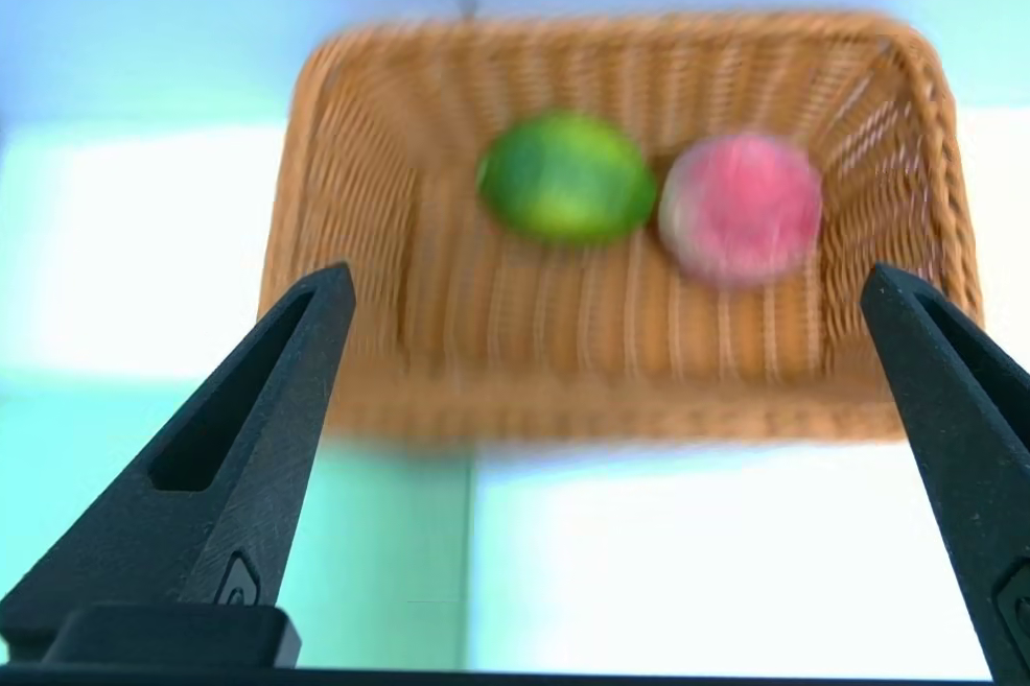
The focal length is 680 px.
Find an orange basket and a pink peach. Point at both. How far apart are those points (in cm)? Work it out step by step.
Orange basket: pixel (375, 216), depth ≈ 35.4 cm
Pink peach: pixel (743, 207), depth ≈ 29.6 cm
Gap across the image ≈ 17.5 cm
Depth gap = 35.4 - 29.6 = 5.8 cm
Distance = √(gap across the image² + depth gap²) = √(17.5² + 5.8²) = 18.4 cm
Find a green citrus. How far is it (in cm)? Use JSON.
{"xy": [565, 176], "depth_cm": 31.1}
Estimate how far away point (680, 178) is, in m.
0.31
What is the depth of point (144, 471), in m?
0.07
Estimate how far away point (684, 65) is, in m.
0.33
